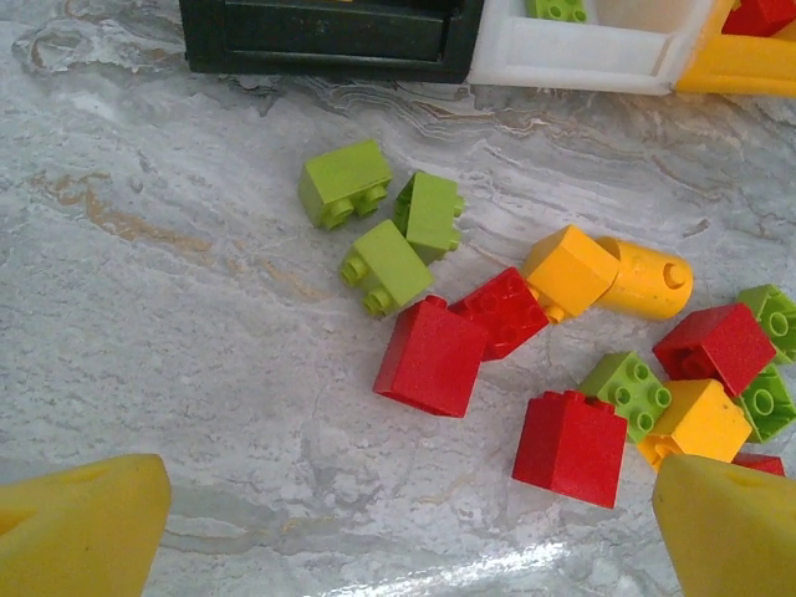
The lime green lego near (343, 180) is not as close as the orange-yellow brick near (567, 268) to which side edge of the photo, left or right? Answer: right
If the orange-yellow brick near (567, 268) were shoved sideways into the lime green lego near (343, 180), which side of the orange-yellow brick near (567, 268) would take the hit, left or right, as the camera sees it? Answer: left
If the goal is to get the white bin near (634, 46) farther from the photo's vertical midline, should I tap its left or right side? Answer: left
